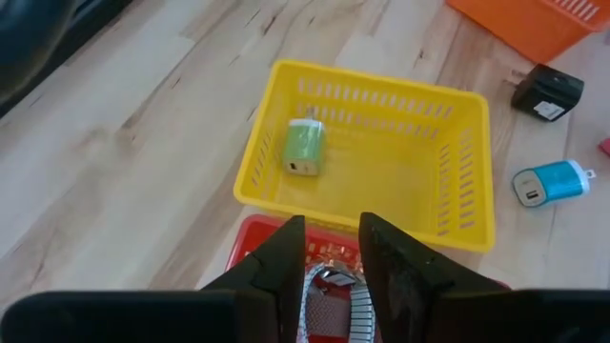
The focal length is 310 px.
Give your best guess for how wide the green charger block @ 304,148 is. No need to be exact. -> 3 cm
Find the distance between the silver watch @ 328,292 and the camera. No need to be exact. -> 20 cm
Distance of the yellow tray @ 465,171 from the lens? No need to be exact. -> 21 cm
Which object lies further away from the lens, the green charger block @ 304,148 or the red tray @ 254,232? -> the green charger block
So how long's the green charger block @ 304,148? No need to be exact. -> 4 cm
